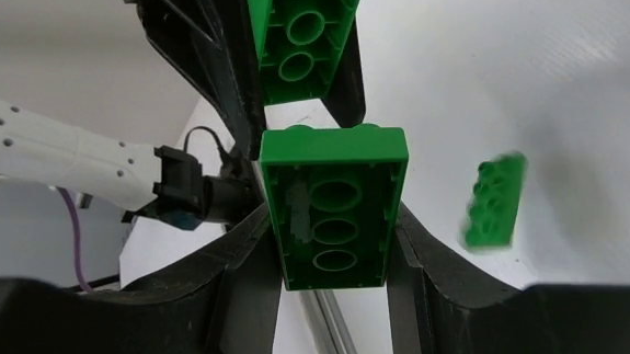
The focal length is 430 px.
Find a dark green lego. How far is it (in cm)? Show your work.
Location: (334, 181)
Opposite edges: (270, 209), (398, 205)
Apparent size = sqrt((398 - 270)^2 + (209 - 205)^2) = 128 px
Actual size ≈ 3.1 cm
Distance = focal length * actual size / apparent size = 430 * 3.1 / 128 = 10.4 cm
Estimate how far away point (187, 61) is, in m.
0.164
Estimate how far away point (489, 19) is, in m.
0.358
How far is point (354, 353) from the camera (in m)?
0.404
